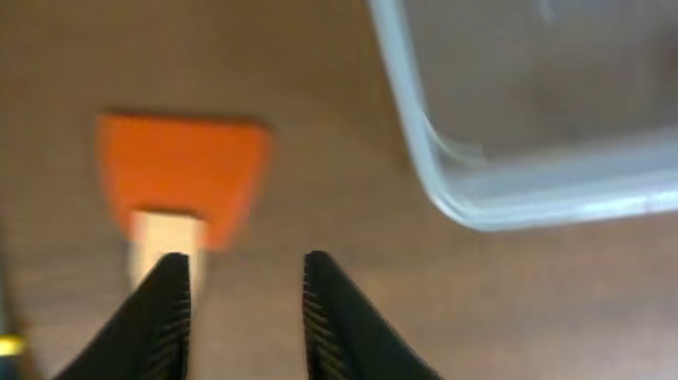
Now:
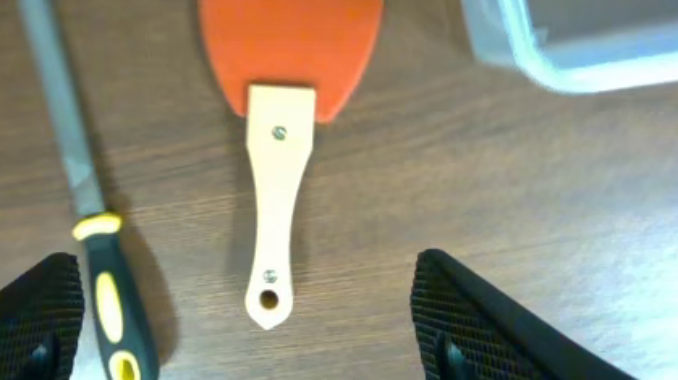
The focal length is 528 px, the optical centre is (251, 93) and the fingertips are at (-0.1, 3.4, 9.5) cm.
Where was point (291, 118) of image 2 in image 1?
[175, 245]
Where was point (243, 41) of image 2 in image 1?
[135, 169]
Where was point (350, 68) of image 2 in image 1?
[229, 198]
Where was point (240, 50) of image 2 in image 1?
[132, 178]
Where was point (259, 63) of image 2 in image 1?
[149, 191]
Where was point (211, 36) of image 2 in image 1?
[107, 164]
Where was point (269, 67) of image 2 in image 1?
[157, 195]
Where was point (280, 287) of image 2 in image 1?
out of view
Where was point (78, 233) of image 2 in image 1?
out of view
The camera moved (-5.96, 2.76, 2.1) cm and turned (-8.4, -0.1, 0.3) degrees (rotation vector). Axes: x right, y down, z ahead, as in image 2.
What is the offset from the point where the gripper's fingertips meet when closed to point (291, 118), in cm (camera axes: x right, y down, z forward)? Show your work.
In image 1: (175, 245)
Lens distortion: small
With the camera's turn undone = (175, 245) rotated by (8.4, 0.1, -0.3) degrees = (179, 164)
Disparity in x = 179 − 291 = -112 px
Pixels from centre = 179 − 251 = -72 px
Depth = (focal length × move right − pixels from centre × move ahead) / disparity = (528 × (-5.96) − (-72) × 2.1) / (-112) = (-3146.88 − (-151.2)) / (-112) = -2995.68 / (-112) = 26.7 cm
Right of the camera = (x − centre x) × depth / focal length = (291 − 251) × 26.7 / 528 = 2.0 cm
Down from the camera = (y − centre y) × depth / focal length = (118 − 93) × 26.7 / 528 = 1.3 cm
Offset = (right, down, depth) − fingertips = (2.0, 1.3, 26.7) − (-0.1, 3.4, 9.5) = (2.1, -2.1, 17.2) cm
Between the fingers? no
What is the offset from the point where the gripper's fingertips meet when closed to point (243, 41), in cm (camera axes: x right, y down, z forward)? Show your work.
In image 1: (135, 169)
Lens distortion: small
With the camera's turn undone = (135, 169) rotated by (8.4, 0.1, -0.3) degrees = (137, 92)
Disparity in x = 137 − 243 = -106 px
Pixels from centre = 137 − 251 = -114 px
Depth = (focal length × move right − pixels from centre × move ahead) / disparity = (528 × (-5.96) − (-114) × 2.1) / (-106) = (-3146.88 − (-239.4)) / (-106) = -2907.48 / (-106) = 27.4 cm
Right of the camera = (x − centre x) × depth / focal length = (243 − 251) × 27.4 / 528 = -0.4 cm
Down from the camera = (y − centre y) × depth / focal length = (41 − 93) × 27.4 / 528 = -2.7 cm
Offset = (right, down, depth) − fingertips = (-0.4, -2.7, 27.4) − (-0.1, 3.4, 9.5) = (-0.3, -6.1, 17.9) cm
Between the fingers? no
